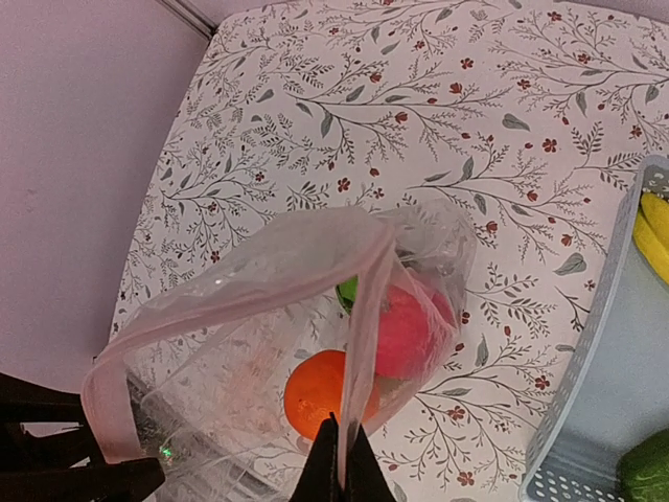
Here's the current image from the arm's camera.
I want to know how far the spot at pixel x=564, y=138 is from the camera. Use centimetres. 30.7
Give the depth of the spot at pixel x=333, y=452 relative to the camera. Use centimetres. 7.4
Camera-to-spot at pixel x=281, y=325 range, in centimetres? 40.2
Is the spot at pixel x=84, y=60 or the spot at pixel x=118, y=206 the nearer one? spot at pixel x=84, y=60
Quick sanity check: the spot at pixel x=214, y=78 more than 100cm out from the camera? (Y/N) N
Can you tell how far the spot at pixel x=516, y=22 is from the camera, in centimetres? 34.5
